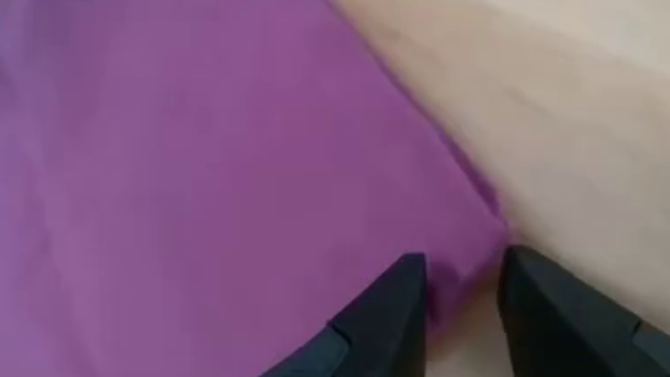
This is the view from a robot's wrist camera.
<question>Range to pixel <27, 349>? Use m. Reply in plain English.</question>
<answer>Measured from the camera, pixel <27, 349> is 0.198 m away.</answer>
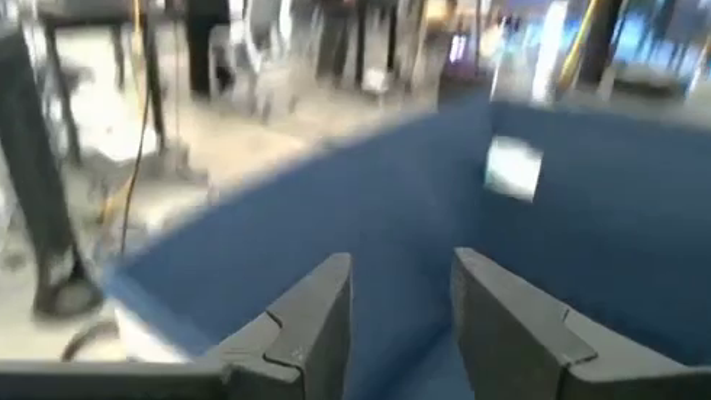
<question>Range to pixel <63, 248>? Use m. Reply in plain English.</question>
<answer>Measured from the camera, pixel <63, 248> is 1.627 m away.</answer>
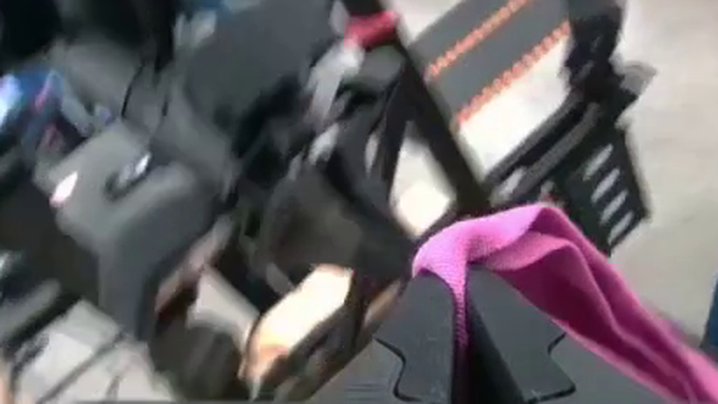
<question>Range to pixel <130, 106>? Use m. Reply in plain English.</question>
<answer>Measured from the camera, pixel <130, 106> is 0.270 m away.</answer>
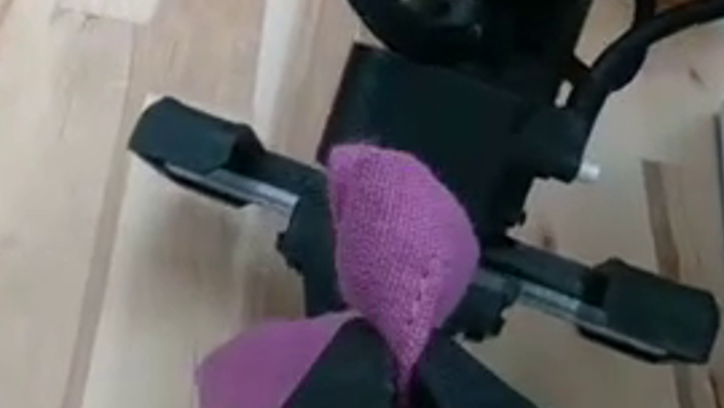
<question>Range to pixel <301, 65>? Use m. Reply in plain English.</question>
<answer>Measured from the camera, pixel <301, 65> is 0.373 m away.</answer>
